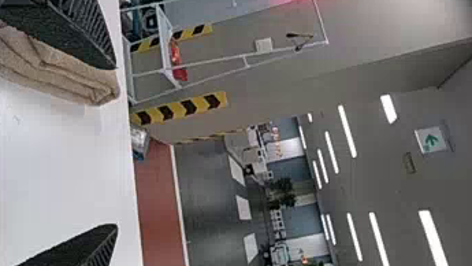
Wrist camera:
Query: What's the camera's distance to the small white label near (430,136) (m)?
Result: 2.81 m
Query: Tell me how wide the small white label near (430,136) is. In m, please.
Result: 0.24 m
